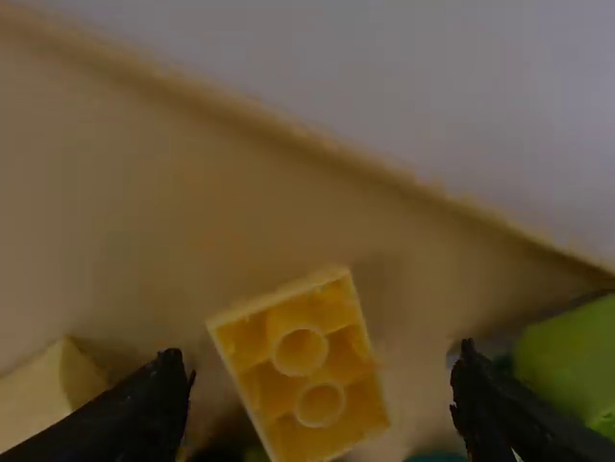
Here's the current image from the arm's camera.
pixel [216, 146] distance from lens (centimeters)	9
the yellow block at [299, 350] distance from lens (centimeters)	9
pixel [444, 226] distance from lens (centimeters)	11
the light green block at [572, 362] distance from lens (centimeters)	10
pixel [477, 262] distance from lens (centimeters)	12
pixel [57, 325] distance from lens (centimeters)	9
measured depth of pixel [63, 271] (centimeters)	9
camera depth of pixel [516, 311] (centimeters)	13
